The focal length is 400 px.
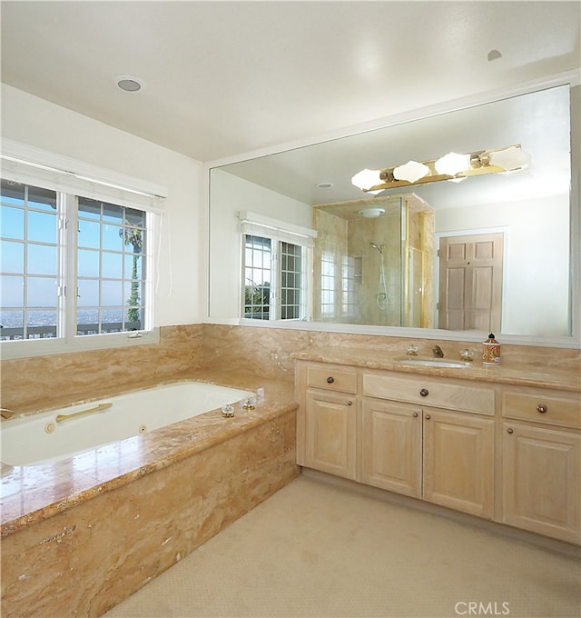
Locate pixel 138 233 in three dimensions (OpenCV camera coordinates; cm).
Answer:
(-123, -61, 326)

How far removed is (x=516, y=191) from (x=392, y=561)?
6.93ft

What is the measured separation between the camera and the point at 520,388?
1.97 metres

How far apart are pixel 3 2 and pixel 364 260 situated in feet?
7.79

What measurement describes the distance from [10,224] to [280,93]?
1.85m

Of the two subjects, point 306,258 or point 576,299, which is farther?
point 306,258

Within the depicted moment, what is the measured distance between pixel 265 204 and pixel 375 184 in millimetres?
1045

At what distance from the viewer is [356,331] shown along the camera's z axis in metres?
2.98

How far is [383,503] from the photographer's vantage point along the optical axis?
2.42m

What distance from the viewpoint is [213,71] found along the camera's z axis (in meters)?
2.22

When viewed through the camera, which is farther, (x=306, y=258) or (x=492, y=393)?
(x=306, y=258)

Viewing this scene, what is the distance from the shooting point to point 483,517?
2064 millimetres

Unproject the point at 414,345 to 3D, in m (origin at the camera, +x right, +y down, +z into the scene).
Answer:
(0.83, 0.25, 2.71)

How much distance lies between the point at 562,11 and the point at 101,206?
9.52ft

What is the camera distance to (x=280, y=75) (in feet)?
7.41

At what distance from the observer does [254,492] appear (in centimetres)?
233

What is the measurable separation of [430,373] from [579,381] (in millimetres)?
665

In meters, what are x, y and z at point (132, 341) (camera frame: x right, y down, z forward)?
(-1.25, 0.26, 3.19)

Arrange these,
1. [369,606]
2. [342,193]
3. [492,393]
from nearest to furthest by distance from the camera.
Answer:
[369,606] < [492,393] < [342,193]

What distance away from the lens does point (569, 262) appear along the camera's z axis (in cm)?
222

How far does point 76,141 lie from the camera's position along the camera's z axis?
2.74m

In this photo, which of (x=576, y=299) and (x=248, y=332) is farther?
(x=248, y=332)

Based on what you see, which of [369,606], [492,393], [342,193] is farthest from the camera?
[342,193]
